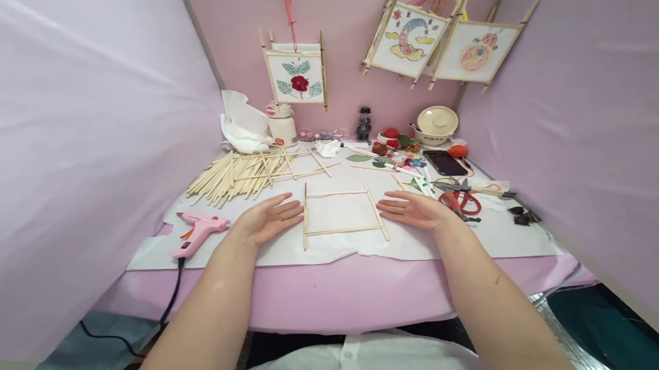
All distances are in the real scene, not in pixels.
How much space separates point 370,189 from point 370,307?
12.61 inches

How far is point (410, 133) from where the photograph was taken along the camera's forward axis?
33.01 inches

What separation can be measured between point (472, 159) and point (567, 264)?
1.353 ft

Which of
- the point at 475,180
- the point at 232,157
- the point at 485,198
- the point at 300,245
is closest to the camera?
the point at 300,245

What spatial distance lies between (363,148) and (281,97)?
0.33 m

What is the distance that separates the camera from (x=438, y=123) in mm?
714

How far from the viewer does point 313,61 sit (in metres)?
0.54

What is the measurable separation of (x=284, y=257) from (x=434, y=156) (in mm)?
652

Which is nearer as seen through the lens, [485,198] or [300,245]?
[300,245]

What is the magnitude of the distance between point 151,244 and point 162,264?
0.184 ft

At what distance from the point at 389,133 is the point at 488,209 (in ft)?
1.53

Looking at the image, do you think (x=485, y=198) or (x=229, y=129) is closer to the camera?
(x=485, y=198)

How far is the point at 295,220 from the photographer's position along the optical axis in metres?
0.45

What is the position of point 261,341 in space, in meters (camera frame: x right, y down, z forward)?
(-0.133, 0.412, 0.458)

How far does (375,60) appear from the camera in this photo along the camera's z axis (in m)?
0.53

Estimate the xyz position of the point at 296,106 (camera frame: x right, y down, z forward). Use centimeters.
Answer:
(-10.9, -34.8, 75.7)

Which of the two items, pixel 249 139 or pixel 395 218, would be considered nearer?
pixel 395 218

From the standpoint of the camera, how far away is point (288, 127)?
74.1cm

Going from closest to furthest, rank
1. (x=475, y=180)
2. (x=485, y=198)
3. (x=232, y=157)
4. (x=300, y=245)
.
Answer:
(x=300, y=245) → (x=485, y=198) → (x=475, y=180) → (x=232, y=157)

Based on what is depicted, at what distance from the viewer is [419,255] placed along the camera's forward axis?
388 mm

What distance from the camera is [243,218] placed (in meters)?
0.37

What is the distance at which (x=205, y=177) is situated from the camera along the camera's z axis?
614 millimetres

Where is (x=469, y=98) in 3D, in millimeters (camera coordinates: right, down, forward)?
(442, -362, 672)
